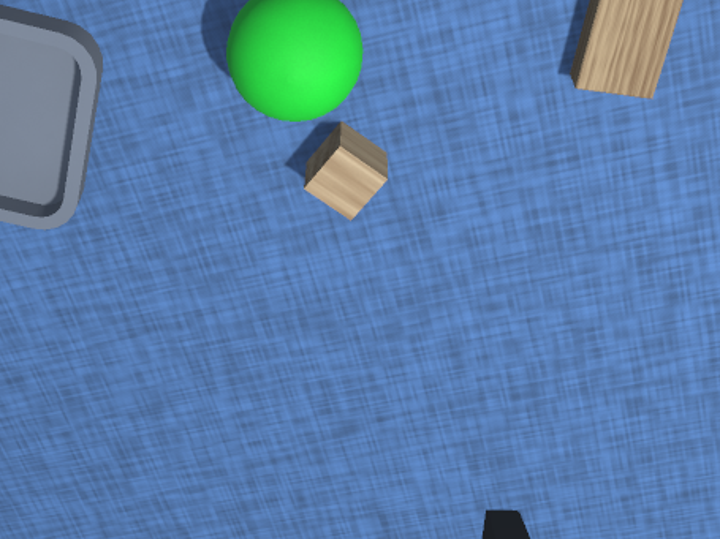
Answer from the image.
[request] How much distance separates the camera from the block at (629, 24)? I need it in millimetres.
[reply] 499 mm
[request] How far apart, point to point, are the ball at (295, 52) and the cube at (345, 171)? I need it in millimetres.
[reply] 75 mm
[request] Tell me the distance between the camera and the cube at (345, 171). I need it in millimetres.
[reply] 525 mm
